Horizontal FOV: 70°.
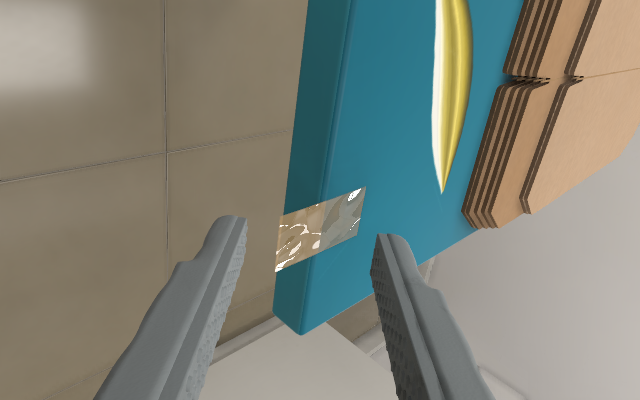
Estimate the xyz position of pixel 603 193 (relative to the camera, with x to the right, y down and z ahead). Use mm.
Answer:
(958, -22, 1544)

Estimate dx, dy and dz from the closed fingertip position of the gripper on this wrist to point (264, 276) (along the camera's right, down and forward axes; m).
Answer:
(-0.167, 0.218, 1.234)

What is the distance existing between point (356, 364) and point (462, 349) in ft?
4.281

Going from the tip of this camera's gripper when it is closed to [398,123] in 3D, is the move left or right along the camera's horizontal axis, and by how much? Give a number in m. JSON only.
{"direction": "right", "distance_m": 0.036}

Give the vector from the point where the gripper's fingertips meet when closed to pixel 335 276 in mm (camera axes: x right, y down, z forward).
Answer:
(11, 18, 38)

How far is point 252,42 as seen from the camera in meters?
1.017

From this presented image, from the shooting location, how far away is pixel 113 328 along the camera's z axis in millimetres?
1068

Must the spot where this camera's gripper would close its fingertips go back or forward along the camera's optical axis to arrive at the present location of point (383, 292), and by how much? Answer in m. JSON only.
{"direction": "back", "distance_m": 0.025}

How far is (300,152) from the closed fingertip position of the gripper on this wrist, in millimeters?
36

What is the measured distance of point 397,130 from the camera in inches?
7.56

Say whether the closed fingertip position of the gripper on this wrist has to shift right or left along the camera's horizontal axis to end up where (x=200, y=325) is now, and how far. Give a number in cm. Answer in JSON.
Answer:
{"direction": "left", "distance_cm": 2.3}

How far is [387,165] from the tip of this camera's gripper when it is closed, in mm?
55

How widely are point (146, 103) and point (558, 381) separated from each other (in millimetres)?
1823

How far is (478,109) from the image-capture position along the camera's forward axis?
241 millimetres

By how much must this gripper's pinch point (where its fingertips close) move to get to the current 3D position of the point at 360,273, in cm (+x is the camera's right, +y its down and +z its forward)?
(2.3, 1.9, 5.4)

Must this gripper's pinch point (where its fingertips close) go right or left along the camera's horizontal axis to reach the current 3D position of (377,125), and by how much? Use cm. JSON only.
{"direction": "right", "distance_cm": 2.6}

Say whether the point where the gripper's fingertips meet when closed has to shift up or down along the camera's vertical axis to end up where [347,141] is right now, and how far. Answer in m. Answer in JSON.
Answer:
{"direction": "up", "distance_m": 0.039}

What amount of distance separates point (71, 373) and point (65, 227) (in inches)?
14.91

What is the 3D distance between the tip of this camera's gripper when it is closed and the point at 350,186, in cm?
3.2

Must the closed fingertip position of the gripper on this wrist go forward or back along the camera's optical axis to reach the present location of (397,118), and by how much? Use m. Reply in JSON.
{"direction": "forward", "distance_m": 0.021}
